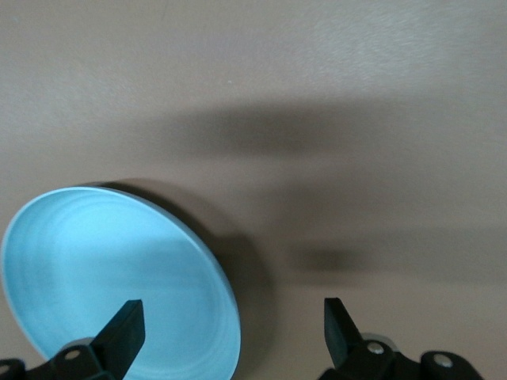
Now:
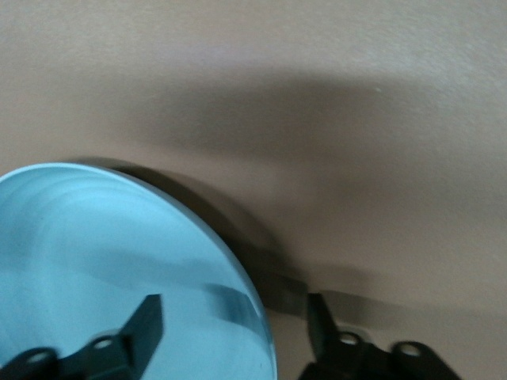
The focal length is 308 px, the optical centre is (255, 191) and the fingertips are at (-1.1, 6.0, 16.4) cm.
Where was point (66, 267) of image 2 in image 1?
[78, 273]
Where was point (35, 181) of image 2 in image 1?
[49, 206]
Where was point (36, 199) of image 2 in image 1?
[50, 220]
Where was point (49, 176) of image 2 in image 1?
[59, 199]
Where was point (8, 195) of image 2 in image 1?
[29, 221]
